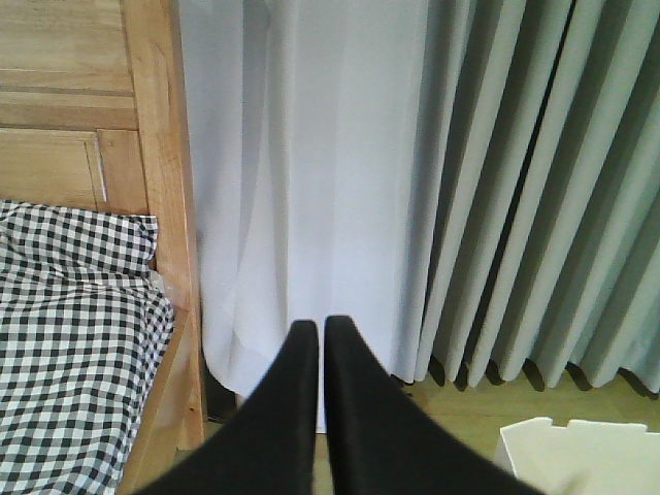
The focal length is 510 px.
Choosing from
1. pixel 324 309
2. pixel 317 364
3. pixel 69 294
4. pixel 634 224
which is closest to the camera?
pixel 317 364

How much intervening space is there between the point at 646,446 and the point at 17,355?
84.3 centimetres

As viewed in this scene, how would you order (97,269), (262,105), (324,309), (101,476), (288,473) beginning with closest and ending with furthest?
(288,473) < (101,476) < (97,269) < (262,105) < (324,309)

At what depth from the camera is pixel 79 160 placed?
32.16 inches

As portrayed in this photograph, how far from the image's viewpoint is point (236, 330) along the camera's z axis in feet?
3.366

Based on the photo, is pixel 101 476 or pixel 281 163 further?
pixel 281 163

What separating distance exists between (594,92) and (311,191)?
0.589m

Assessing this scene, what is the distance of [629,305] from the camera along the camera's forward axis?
1.235 meters

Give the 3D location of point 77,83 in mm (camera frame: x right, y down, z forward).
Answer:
(-353, -210, 754)

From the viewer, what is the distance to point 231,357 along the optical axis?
3.371 feet

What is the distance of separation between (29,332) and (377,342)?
71.8cm

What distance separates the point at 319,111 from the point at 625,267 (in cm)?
87.1

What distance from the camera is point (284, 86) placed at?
825 mm

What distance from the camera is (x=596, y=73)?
3.259ft

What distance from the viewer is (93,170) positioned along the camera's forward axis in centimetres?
82.6

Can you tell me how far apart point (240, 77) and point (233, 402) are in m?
0.748

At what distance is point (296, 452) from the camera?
0.067m

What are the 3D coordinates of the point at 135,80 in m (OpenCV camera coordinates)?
(-0.268, -0.213, 0.753)

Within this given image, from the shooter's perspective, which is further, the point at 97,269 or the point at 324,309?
the point at 324,309

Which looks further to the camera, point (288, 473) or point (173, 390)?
point (173, 390)

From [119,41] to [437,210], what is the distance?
70.1 cm

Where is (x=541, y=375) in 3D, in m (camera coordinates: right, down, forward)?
(0.600, 0.403, 1.383)

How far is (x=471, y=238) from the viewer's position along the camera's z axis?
3.848 ft
